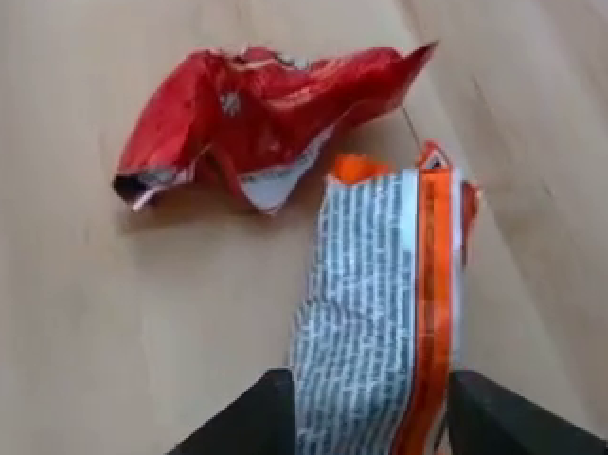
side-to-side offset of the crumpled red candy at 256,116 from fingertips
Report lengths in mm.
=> Maybe 23 mm left.
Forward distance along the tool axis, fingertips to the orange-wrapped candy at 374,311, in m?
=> Something like 0.007 m.
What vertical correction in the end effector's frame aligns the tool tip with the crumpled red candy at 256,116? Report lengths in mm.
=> You'd move 45 mm up.
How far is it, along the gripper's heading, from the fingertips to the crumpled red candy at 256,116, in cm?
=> Close to 4.0 cm.
